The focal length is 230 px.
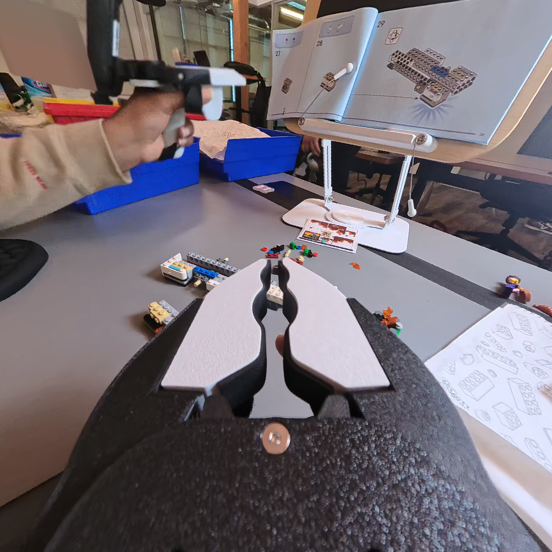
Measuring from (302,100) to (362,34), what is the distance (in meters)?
0.105

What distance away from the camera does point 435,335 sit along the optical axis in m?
0.242

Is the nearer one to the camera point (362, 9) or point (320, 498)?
point (320, 498)

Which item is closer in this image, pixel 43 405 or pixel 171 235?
pixel 43 405

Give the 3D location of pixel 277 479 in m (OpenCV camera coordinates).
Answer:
(0.000, 0.038, 0.044)

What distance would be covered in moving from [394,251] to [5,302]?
0.493m

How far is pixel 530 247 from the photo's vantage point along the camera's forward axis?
2138 millimetres

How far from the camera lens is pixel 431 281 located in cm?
32.0

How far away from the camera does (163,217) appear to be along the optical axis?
42.2cm

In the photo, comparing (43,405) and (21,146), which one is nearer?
(43,405)

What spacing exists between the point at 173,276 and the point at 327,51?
0.392 meters

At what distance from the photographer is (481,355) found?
8.36 inches

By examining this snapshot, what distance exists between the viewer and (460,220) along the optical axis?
2.600 meters

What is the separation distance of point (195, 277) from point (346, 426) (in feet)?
0.811

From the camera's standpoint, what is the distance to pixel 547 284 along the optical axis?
334 millimetres

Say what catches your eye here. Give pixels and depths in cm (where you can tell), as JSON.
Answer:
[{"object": "white brick", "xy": [274, 294]}, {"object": "sticker sheet", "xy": [328, 236], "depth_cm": 40.0}, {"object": "white booklet stand", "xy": [382, 236], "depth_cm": 41.5}, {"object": "minifigure", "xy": [513, 286], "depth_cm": 30.0}, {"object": "grey table", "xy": [119, 239], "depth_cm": 35.1}]

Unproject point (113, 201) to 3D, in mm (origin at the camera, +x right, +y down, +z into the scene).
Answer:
(-301, -138, 428)

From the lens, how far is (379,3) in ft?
0.985
